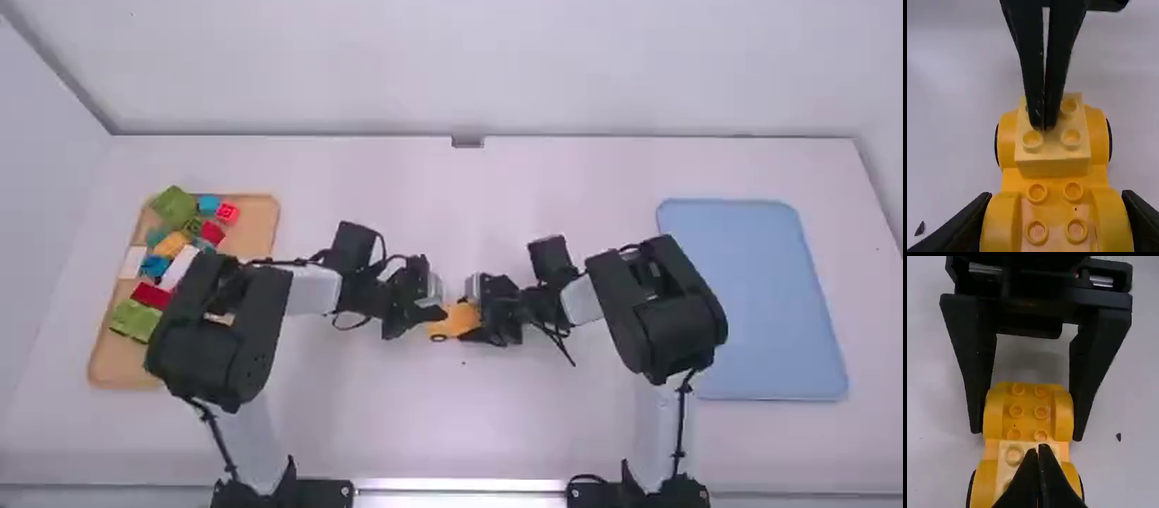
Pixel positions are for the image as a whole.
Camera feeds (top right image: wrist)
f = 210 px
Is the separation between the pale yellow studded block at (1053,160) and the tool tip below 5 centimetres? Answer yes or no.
Yes.
